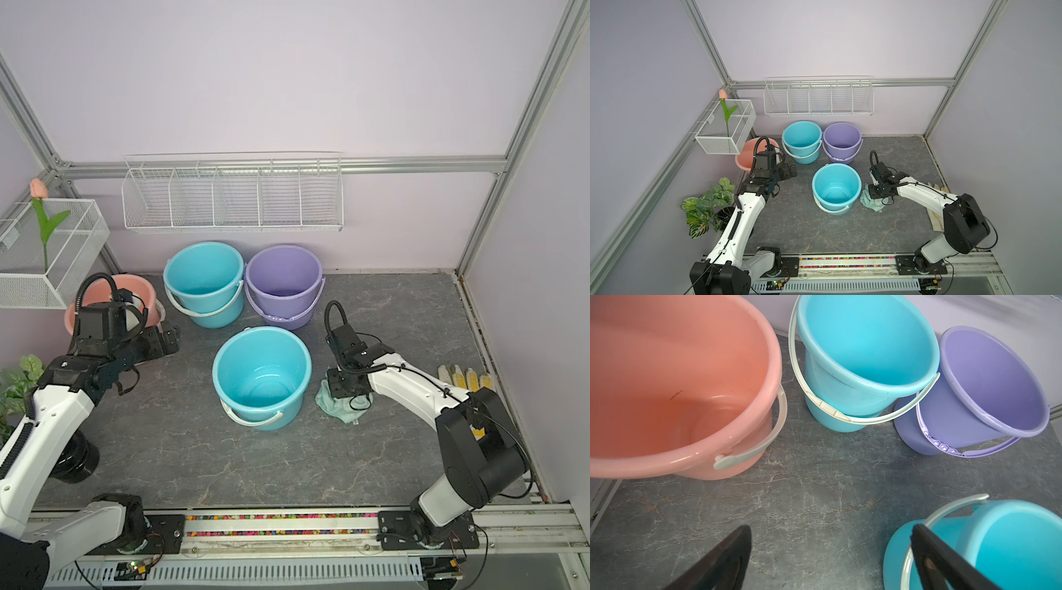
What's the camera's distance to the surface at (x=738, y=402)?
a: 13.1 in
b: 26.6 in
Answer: a
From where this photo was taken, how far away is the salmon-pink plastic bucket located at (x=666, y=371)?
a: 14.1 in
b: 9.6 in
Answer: b
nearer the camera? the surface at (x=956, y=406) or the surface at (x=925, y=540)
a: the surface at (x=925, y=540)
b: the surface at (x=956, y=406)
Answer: a
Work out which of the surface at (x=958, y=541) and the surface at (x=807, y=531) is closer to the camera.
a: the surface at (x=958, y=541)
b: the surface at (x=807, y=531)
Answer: a
